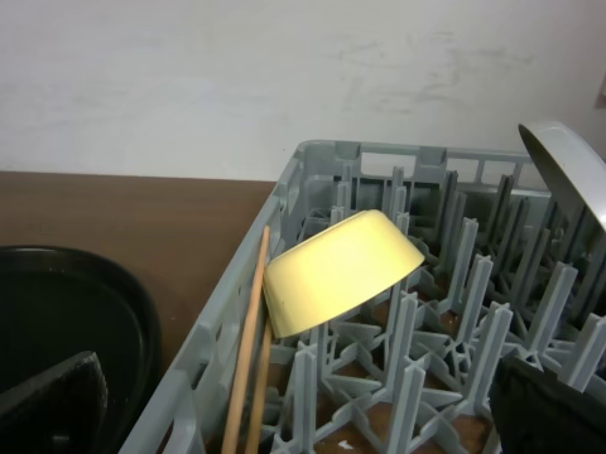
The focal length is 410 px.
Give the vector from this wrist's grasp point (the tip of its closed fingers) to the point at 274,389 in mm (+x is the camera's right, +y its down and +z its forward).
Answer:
(-17, 74, 179)

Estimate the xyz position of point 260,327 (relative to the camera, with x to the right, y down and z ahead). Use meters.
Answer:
(-0.029, 0.069, 0.283)

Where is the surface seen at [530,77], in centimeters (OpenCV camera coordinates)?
(30.0, -19.7, 54.0)

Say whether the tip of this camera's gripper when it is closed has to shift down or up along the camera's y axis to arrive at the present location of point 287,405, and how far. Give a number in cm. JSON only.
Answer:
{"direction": "down", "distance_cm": 8.3}

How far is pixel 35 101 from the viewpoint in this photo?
61.8 centimetres

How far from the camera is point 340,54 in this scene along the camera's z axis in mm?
552

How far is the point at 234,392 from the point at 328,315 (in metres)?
0.07

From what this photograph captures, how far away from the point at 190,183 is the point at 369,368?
0.44 m

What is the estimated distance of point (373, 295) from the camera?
243 mm

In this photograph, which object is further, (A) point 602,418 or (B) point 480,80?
(B) point 480,80

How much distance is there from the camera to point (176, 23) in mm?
551

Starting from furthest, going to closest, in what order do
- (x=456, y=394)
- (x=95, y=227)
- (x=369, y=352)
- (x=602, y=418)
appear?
(x=95, y=227)
(x=369, y=352)
(x=456, y=394)
(x=602, y=418)

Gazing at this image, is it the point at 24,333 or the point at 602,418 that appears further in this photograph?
the point at 24,333

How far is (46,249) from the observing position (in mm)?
431

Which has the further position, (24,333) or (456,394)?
(24,333)

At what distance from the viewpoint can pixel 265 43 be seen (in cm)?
55.4

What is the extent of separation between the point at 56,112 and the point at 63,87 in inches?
1.76

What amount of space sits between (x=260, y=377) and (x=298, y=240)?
7.99 inches

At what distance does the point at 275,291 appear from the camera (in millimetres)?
271

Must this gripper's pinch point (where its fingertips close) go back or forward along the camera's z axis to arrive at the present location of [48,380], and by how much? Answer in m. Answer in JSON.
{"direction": "back", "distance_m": 0.020}

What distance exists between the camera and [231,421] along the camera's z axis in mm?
229

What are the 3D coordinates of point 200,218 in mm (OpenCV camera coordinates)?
(-136, -11, 542)

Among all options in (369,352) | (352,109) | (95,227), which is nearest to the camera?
(369,352)

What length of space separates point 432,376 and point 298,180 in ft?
0.77

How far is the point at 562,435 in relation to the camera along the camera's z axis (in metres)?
0.07

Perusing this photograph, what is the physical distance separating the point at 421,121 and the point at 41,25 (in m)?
0.55

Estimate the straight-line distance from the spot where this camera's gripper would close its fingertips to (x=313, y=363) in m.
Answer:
0.12
